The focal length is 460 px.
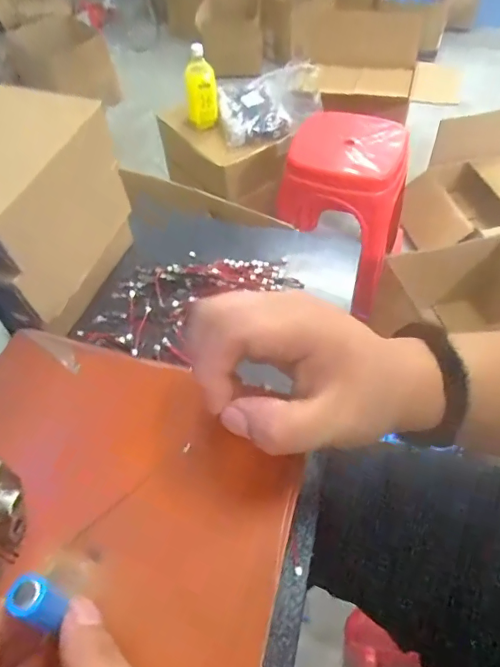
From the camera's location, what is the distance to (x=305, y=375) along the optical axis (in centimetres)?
20.6

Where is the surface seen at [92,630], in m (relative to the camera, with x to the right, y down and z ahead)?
(-0.061, 0.114, 0.176)

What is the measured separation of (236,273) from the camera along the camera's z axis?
0.479 metres

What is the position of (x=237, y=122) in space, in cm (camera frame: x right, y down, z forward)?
(-3.4, -57.2, 123.8)

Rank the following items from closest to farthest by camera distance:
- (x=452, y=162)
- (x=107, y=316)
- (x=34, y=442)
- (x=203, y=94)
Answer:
1. (x=34, y=442)
2. (x=107, y=316)
3. (x=203, y=94)
4. (x=452, y=162)

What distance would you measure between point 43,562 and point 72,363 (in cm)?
11.1

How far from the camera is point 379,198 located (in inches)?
40.69

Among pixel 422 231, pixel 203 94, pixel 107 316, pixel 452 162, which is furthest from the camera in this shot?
pixel 452 162

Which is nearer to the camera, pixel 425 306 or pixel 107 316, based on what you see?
pixel 107 316

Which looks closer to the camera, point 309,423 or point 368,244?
point 309,423

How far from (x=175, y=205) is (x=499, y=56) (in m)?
2.002

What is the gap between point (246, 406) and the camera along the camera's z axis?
0.199 metres

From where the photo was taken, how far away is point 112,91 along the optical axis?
1988mm

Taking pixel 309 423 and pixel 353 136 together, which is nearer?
pixel 309 423

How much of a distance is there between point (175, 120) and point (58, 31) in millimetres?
1004

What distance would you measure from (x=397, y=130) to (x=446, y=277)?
37.0cm

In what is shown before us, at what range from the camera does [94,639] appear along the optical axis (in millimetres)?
173

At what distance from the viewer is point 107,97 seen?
201.4 centimetres

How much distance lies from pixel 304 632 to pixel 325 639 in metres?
0.041

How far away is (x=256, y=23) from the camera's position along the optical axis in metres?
2.014

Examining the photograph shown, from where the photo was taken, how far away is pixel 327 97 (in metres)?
1.133

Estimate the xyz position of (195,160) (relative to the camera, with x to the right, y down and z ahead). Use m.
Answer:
(-0.151, -0.476, 1.259)

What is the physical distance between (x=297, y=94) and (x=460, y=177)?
544 millimetres
